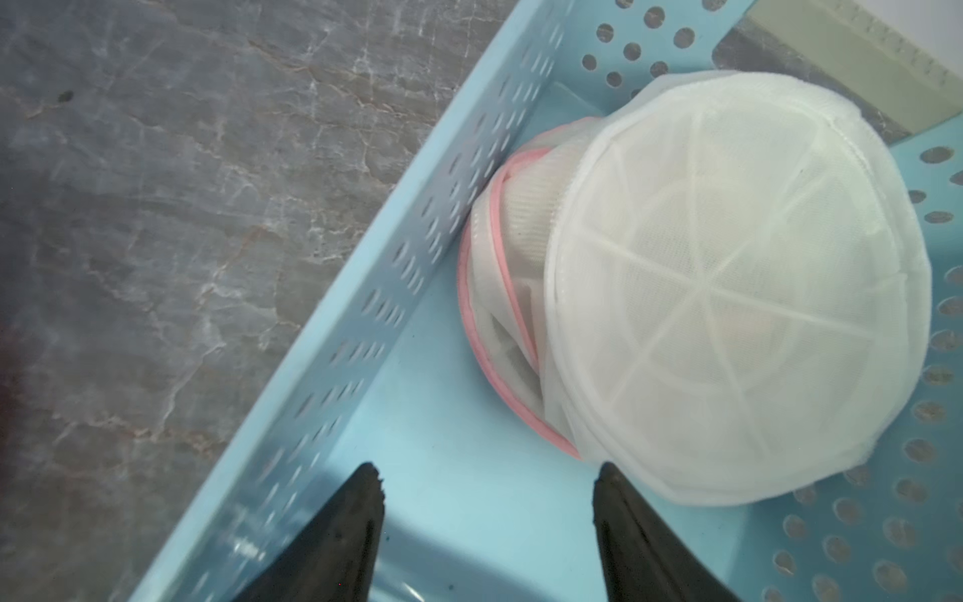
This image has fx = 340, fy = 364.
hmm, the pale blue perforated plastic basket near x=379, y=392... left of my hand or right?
left
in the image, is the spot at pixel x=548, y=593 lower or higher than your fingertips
lower
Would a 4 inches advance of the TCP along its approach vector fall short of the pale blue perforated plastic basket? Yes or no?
no
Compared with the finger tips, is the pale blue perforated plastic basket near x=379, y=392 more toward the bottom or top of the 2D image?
top
